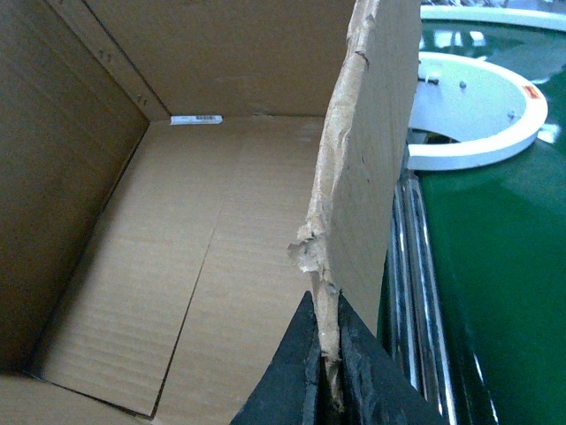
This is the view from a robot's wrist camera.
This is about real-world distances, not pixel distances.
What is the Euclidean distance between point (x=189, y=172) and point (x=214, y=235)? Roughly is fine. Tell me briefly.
Roughly 9 centimeters in a straight line.

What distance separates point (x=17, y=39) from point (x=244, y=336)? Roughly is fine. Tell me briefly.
Best guess: 30 centimeters.

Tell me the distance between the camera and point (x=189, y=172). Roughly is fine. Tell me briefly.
It's roughly 38 centimeters from the lens.

